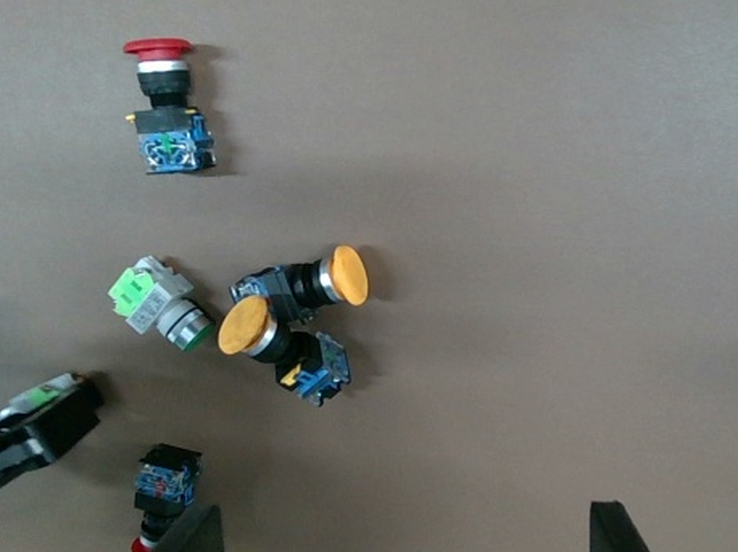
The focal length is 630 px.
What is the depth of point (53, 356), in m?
0.450
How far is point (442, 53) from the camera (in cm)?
37.0
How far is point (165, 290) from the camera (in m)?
0.396
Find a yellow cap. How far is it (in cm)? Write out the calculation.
Position in the image: (245, 322)
Opposite edges: (220, 349), (267, 302)
Apparent size = sqrt((267 - 220)**2 + (349 - 302)**2) = 66 px
Physical size ~ 3.8 cm
Distance from the camera = focal length * physical size / apparent size = 630 * 3.8 / 66 = 36.3 cm
